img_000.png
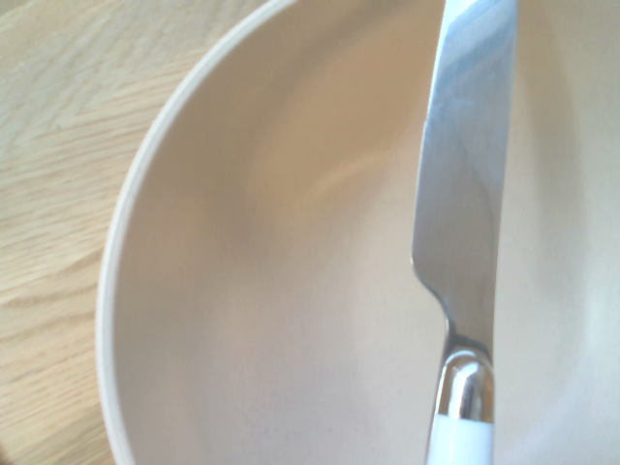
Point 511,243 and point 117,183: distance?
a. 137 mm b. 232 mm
a. 137 mm
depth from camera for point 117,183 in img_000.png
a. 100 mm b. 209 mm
b. 209 mm
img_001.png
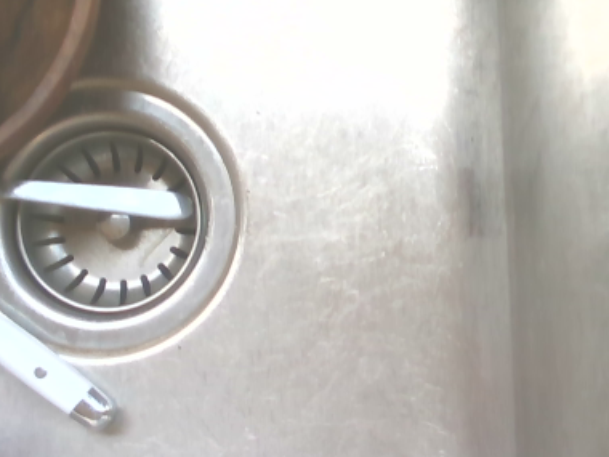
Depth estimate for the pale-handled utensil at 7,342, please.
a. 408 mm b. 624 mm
a. 408 mm
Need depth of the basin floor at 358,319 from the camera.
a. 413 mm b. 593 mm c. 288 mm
a. 413 mm
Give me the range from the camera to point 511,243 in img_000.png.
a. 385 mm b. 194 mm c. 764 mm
b. 194 mm
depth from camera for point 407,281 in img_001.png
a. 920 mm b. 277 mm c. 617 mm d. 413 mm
d. 413 mm
